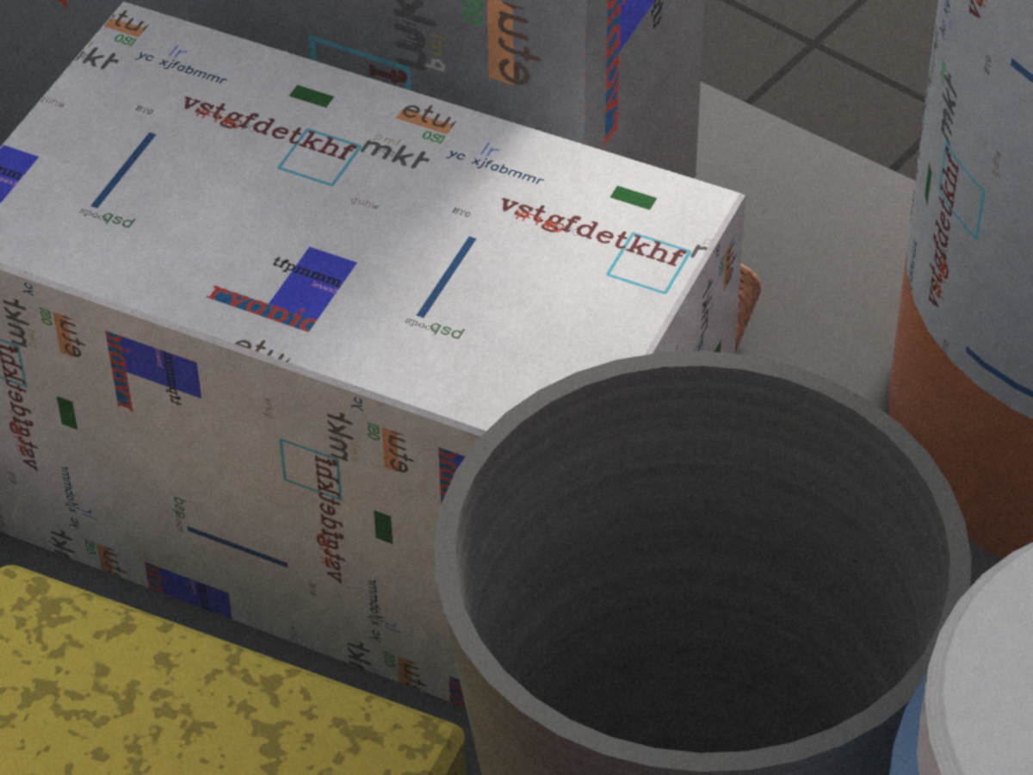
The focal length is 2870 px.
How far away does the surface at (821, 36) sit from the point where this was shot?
about 635 millimetres
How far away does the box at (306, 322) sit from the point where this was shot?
about 470 millimetres
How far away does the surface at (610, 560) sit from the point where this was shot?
about 455 millimetres
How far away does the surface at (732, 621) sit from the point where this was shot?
about 466 millimetres
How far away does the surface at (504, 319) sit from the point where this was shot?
about 470 millimetres
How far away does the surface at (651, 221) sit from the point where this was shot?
about 485 millimetres
